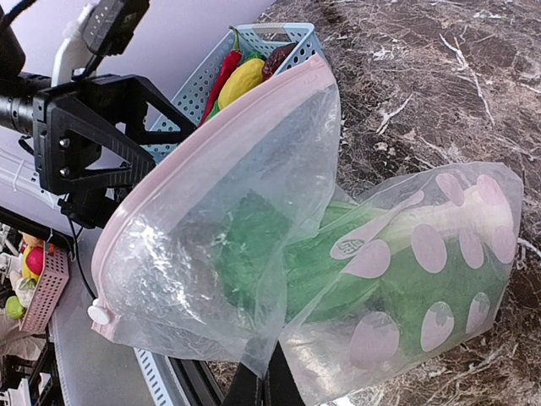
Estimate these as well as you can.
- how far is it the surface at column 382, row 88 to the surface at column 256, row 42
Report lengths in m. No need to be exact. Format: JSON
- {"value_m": 0.24}
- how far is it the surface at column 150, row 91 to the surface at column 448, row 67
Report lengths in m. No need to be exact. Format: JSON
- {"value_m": 0.34}
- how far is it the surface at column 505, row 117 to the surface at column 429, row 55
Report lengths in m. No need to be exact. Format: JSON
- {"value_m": 0.14}
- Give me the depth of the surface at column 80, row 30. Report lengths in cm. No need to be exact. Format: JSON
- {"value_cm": 15}
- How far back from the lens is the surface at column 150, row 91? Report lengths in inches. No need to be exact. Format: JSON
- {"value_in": 9}
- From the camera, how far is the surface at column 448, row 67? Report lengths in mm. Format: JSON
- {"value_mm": 282}
